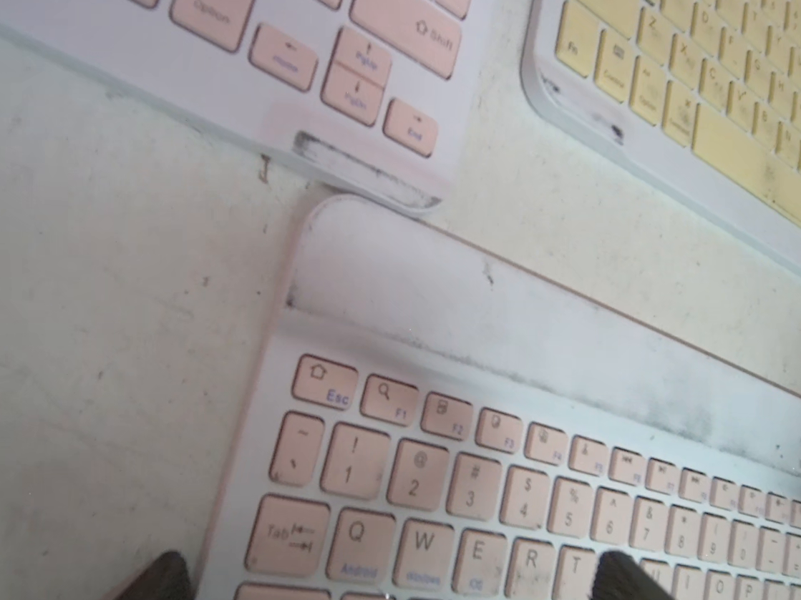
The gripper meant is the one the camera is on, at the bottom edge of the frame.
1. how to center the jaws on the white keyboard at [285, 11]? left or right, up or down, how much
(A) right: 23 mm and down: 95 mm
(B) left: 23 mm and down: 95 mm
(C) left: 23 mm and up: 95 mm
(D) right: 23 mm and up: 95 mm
C
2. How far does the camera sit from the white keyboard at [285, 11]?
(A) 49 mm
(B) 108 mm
B
